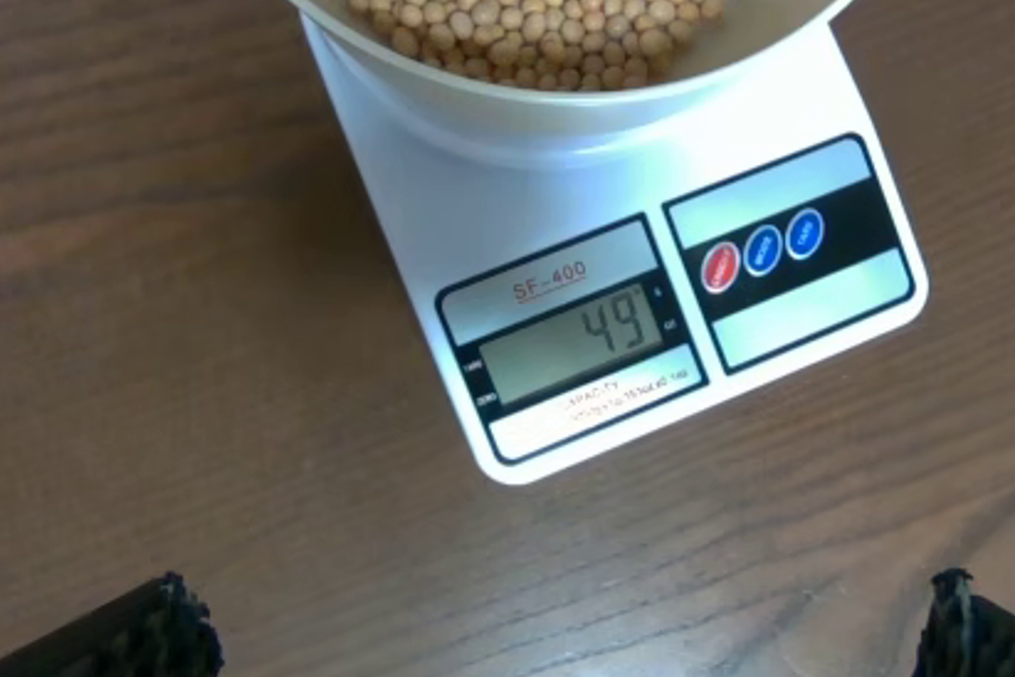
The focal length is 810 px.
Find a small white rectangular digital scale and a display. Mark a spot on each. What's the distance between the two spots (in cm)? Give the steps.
Small white rectangular digital scale: pixel (640, 275), depth ≈ 24.5 cm
Display: pixel (601, 332), depth ≈ 24.4 cm
Difference across the image ≈ 2.1 cm
Depth difference = 24.5 − 24.4 = 0.1 cm
Total distance = √(difference across the image² + depth difference²) = √(2.1² + 0.1²) = 2.1 cm
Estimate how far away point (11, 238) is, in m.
0.248
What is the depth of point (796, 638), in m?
0.259
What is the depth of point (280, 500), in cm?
25.0
